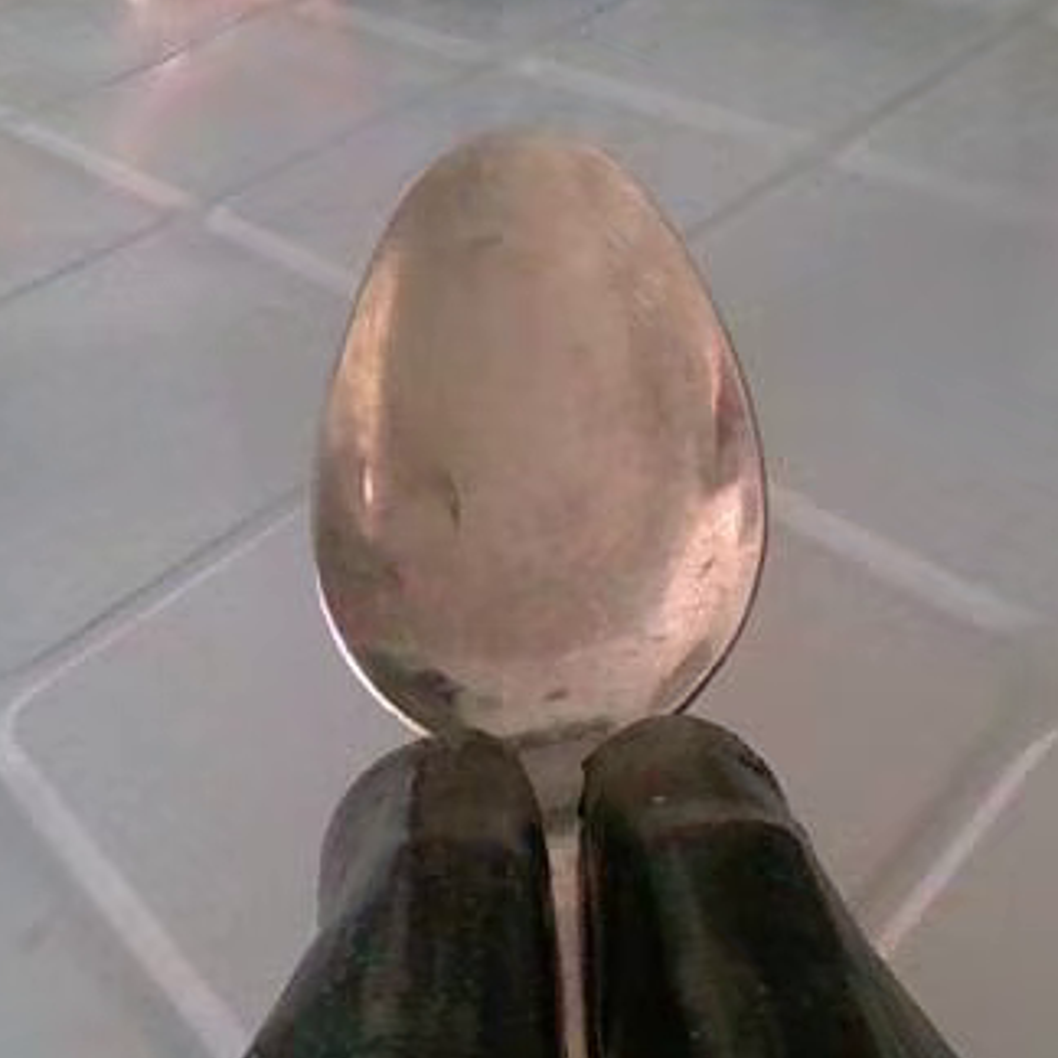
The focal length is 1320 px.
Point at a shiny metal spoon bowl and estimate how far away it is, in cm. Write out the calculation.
Position in the image: (533, 442)
Edge pixels: (540, 135), (540, 736)
Size in pixels = 736 - 135 = 601 px
Real size ≈ 5.5 cm
Depth = focal length * real size / size in pixels = 1320 * 5.5 / 601 = 12.1 cm
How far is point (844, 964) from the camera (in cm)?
6.7
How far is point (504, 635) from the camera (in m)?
0.123
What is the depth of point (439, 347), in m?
0.122
